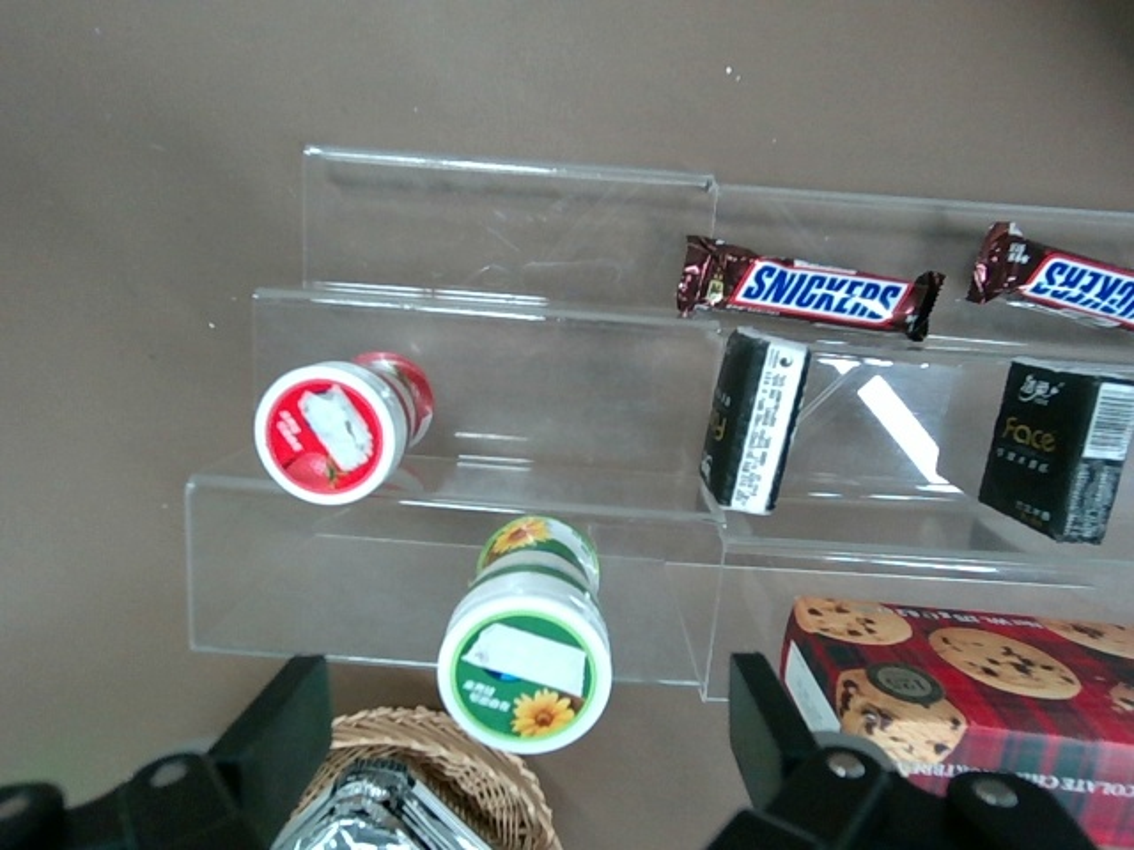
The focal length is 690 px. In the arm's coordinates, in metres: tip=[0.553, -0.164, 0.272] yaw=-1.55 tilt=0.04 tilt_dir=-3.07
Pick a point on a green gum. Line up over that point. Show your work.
Green gum: pixel (525, 661)
Spot straight below the gripper: (559, 442)
Offset right in the picture ≈ -0.007 m
Offset up in the picture ≈ -0.027 m
Picture right, in the arm's axes = (cos(yaw), sin(yaw)) = (cos(-1.55), sin(-1.55)) = (0.021, -1.000)
Picture up, in the arm's axes = (-sin(yaw), cos(yaw)) = (1.000, 0.021)
Move = offset right * picture right + offset up * picture up = -0.007 * (0.021, -1.000) + (-0.027) * (1.000, 0.021) = (-0.027, 0.006) m
Goal = tip + move = (0.553, -0.164) + (-0.027, 0.006) = (0.526, -0.158) m
Length of the move = sqrt((-0.027)^2 + 0.006^2) = 0.028 m
Lined up already (within 0.02 m)? 0.028 >= 0.02, so no
